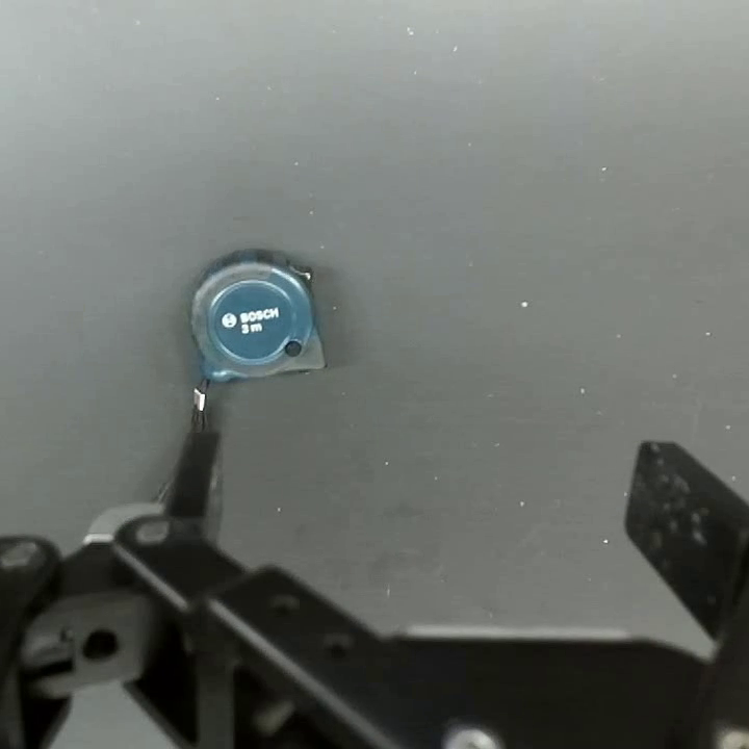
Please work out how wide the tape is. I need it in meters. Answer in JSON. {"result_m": 0.059}
